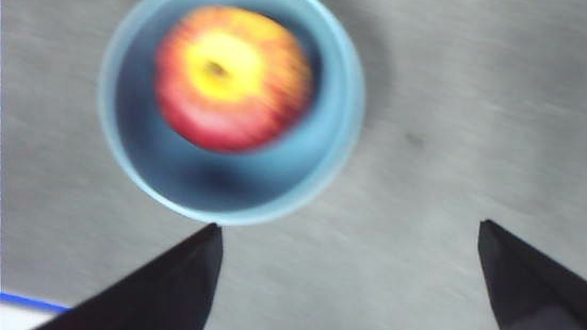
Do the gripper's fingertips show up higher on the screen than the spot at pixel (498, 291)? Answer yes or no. Yes
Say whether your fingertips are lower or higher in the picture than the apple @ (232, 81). Lower
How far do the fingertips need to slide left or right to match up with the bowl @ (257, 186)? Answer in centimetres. Left 4.8cm
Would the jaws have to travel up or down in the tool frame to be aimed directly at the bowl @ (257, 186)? Down
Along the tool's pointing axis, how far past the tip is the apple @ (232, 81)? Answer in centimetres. 10.5cm
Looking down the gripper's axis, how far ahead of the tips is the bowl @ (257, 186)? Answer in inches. 4.5in
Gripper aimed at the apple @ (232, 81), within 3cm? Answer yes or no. No
